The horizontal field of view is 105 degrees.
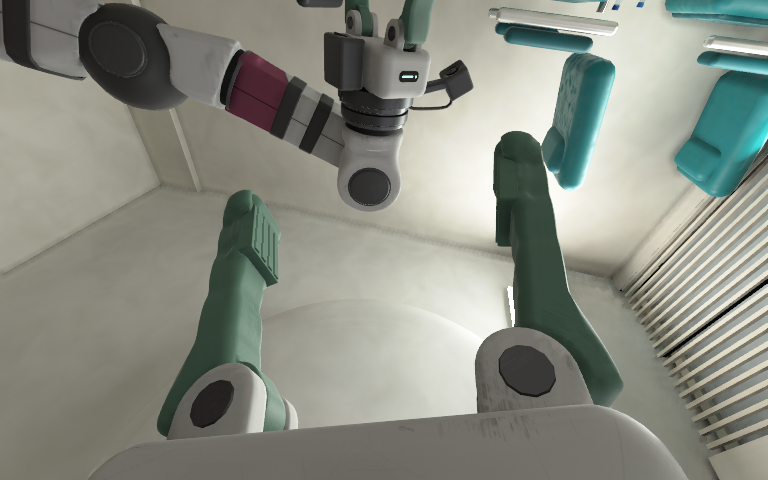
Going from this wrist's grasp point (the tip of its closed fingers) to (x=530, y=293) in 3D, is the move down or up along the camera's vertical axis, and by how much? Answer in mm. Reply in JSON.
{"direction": "down", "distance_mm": 35}

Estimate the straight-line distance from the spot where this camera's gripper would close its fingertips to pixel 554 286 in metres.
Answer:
0.086

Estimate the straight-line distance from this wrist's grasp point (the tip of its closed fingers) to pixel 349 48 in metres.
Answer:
0.149

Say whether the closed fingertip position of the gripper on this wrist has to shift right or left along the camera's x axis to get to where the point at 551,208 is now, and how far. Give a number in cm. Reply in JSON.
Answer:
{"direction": "right", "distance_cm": 5.2}

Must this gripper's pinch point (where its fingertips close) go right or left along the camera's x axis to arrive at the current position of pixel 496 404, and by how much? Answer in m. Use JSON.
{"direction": "right", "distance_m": 0.023}

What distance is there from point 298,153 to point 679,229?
10.521 feet

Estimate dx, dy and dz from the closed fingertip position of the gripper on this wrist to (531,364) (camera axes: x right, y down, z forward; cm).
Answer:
(3.0, 4.6, -8.0)

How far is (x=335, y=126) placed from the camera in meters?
0.323

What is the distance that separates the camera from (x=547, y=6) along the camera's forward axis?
1.812m

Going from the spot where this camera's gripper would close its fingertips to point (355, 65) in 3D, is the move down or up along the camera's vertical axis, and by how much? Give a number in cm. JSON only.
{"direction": "up", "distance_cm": 11.3}

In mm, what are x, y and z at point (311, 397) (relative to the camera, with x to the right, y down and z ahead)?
(-369, 801, 1499)

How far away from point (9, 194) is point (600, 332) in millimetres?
4642

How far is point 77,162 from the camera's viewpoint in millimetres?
2544

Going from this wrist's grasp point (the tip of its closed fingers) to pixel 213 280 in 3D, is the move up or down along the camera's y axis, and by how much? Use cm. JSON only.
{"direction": "down", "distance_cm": 3.6}

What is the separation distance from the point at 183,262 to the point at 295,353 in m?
1.532

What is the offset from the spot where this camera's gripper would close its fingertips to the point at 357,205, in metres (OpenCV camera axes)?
(-0.025, -0.014, 0.179)

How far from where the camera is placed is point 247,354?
83 mm

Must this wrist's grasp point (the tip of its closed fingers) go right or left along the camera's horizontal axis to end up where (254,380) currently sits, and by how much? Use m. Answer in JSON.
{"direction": "left", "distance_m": 0.025}

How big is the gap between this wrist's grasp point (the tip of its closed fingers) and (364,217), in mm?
2983

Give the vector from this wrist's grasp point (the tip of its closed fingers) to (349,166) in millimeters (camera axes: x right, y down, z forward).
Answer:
(-30, -48, 150)
